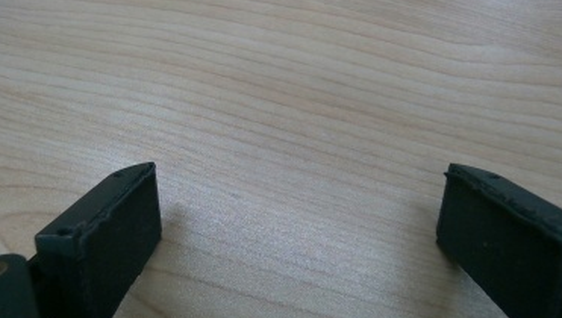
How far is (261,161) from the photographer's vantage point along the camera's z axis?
0.381 ft

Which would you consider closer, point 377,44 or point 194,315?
point 194,315

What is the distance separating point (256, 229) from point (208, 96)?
56 millimetres

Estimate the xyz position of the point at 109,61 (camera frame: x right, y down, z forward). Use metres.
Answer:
(-0.071, -0.041, 0.134)

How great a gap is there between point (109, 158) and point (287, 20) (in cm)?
9.4

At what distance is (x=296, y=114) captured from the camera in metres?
0.12

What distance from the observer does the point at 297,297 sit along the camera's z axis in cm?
9.7

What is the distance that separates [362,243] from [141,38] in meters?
0.12

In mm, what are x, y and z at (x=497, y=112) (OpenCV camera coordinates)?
(83, -18, 128)

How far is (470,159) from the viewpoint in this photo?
0.391 feet

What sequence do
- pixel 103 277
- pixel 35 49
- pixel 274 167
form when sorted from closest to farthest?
1. pixel 103 277
2. pixel 274 167
3. pixel 35 49

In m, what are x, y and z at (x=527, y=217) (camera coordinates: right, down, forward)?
(0.046, 0.011, 0.062)

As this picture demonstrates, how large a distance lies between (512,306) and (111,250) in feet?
0.26

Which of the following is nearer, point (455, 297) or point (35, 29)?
point (455, 297)

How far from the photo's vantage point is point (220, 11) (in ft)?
0.49

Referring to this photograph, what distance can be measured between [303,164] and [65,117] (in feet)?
0.30

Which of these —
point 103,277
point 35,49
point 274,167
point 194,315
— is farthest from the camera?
point 35,49

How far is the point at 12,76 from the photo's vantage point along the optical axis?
0.13 metres

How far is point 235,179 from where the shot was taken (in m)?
0.11

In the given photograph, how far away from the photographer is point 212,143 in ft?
0.39

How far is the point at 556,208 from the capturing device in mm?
64

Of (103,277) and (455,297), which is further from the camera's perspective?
(455,297)

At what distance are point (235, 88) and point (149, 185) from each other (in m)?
0.06
